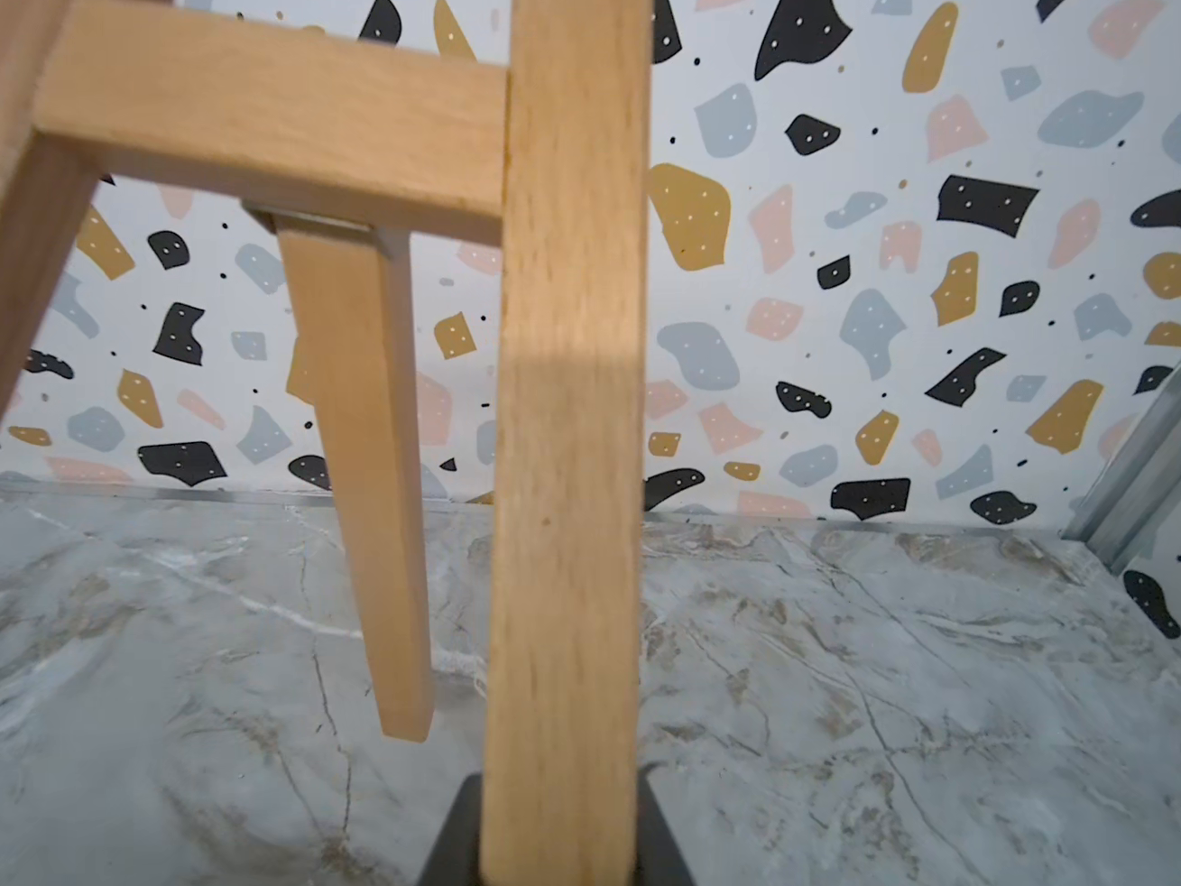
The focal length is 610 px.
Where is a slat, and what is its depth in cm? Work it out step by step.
Pixel: (287, 118)
Edges: (45, 74), (501, 157)
Size in pixels = sqrt((501 - 45)^2 + (157 - 74)^2) = 463 px
Physical size: about 6.3 cm
Depth = focal length * physical size / size in pixels = 610 * 6.3 / 463 = 8.3 cm
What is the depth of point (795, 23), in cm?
28.8
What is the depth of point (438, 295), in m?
0.37
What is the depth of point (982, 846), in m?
0.27
